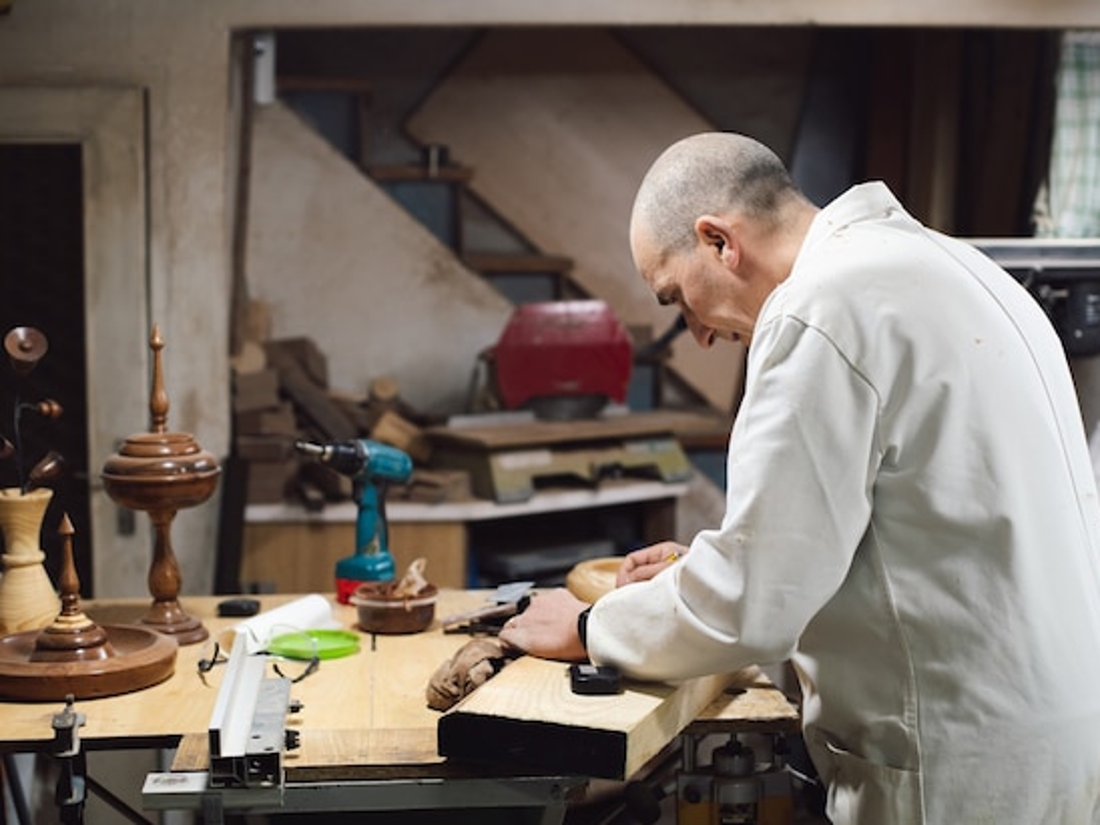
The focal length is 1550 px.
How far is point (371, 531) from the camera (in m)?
3.27
